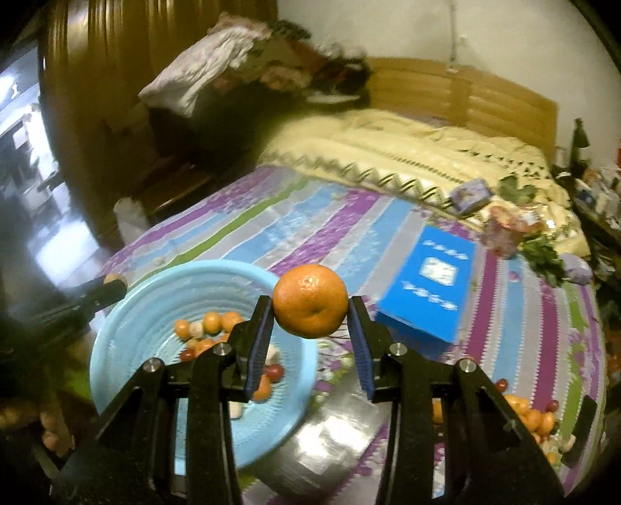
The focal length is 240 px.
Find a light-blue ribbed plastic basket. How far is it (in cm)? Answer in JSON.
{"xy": [136, 332], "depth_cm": 32.6}
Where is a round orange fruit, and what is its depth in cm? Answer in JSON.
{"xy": [309, 297], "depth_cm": 10.9}
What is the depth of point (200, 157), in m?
1.165
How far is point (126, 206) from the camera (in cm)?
111.3
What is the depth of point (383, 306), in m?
0.204
